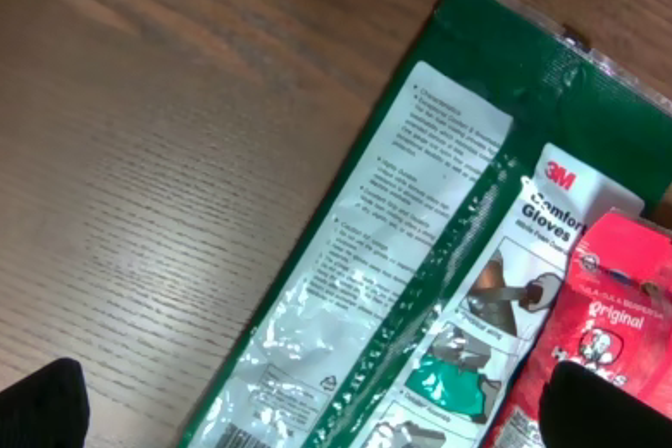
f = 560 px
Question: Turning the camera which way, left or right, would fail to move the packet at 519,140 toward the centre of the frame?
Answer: left

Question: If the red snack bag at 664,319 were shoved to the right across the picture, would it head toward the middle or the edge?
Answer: the edge

